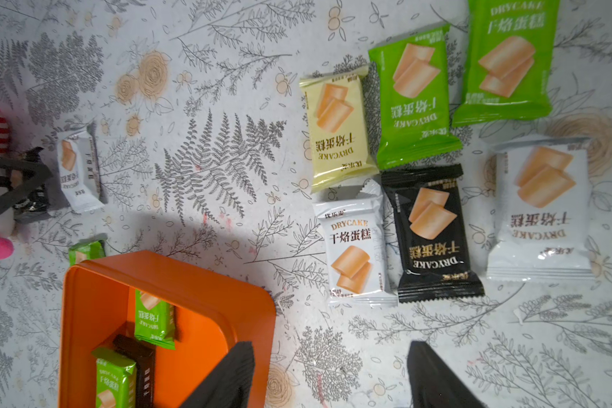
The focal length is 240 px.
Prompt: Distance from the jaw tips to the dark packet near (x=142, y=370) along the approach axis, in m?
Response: around 0.09 m

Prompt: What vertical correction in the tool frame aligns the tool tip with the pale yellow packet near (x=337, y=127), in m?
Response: 0.06 m up

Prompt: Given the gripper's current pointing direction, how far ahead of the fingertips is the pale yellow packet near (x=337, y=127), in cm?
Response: around 13 cm

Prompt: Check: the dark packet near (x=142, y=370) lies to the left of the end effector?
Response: yes

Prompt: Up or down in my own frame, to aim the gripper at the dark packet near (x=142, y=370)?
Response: down

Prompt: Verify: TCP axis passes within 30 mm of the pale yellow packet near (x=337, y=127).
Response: no

